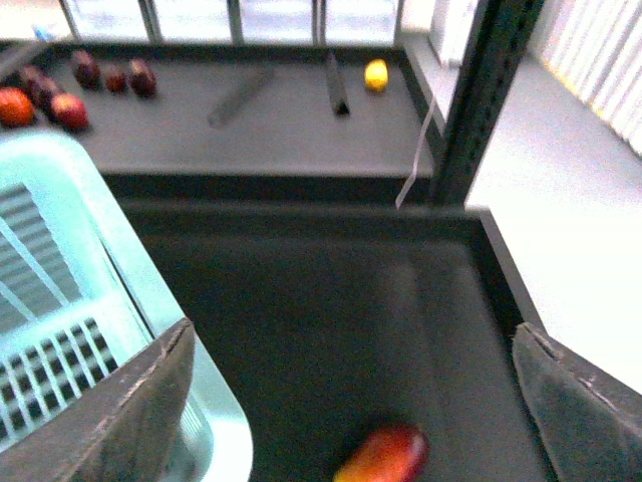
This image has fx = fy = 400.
Tell me whether the spot at (42, 158) is closer to the camera than the spot at (500, 264). Answer: yes
I need to know: is the spot at (460, 81) nearer the camera than the spot at (39, 202) is? Answer: no
What distance is the spot at (612, 437) from the camera at? In inches, please. Answer: around 2.7 in
Which one is less deep in the scene, the spot at (30, 186) or the spot at (95, 302)? Answer: the spot at (30, 186)
